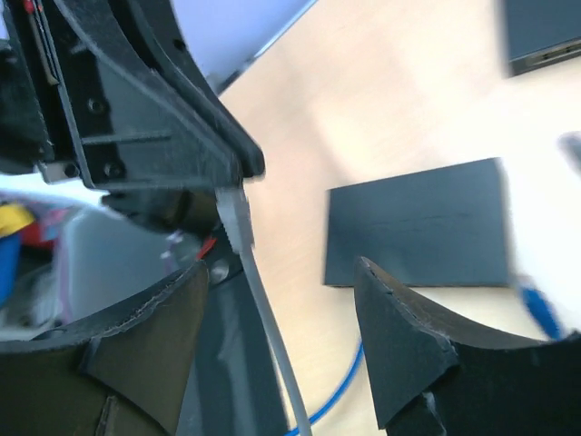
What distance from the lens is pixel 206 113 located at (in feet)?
0.515

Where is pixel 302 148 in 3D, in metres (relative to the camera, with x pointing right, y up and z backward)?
(0.013, 0.090, -0.447)

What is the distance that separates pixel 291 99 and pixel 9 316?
210.2 cm

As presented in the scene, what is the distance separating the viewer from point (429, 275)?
0.285 metres

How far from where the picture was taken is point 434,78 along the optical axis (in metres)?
0.359

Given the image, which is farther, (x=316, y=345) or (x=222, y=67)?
(x=222, y=67)

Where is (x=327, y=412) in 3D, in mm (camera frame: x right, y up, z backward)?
(32, -178, -330)

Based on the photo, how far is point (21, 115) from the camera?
0.166 meters

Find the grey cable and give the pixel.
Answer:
(269, 318)

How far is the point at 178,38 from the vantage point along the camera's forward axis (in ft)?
0.575

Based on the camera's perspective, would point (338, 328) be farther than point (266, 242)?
No

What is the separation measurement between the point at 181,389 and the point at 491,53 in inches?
14.62

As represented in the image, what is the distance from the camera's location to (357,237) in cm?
33.7

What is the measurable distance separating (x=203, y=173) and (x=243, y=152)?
19mm

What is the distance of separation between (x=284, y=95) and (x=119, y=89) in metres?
0.367

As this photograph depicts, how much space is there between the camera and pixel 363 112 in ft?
1.326

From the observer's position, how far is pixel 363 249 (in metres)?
0.329

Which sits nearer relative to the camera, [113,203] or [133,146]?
[133,146]
